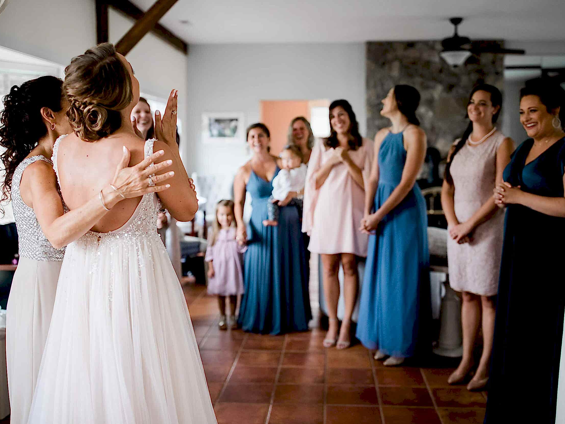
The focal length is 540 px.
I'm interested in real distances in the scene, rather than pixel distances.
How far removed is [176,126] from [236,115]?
22.5 feet

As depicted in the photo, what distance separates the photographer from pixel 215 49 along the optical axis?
8413 mm

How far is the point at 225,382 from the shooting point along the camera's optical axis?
314cm

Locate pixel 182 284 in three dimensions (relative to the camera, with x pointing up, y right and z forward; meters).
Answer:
(-0.74, -1.02, 5.53)

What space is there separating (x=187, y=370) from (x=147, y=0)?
5252 millimetres

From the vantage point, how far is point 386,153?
3.36 meters

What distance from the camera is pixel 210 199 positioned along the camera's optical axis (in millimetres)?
8186

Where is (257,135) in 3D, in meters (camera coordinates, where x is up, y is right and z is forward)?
(0.57, -0.19, 4.04)

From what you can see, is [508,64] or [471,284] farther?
[508,64]

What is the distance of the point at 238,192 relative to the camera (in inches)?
162

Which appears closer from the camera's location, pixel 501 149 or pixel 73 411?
pixel 73 411

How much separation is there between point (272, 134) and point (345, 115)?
7.86 metres

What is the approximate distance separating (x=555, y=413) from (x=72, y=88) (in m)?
1.89

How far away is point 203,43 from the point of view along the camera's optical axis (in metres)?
8.34

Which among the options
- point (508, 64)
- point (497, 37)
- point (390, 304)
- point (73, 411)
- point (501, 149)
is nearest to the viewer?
point (73, 411)

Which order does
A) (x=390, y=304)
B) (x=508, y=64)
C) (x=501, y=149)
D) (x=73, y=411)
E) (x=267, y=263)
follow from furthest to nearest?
(x=508, y=64), (x=267, y=263), (x=390, y=304), (x=501, y=149), (x=73, y=411)

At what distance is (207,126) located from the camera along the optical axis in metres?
8.47

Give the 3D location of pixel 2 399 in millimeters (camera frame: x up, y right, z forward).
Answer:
(-887, -1330, 2569)

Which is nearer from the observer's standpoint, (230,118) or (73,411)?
(73,411)

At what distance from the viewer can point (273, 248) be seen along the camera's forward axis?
4.03m

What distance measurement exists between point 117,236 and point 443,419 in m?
1.86

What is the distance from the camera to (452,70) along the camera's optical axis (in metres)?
8.22

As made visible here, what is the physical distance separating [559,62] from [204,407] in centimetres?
1068
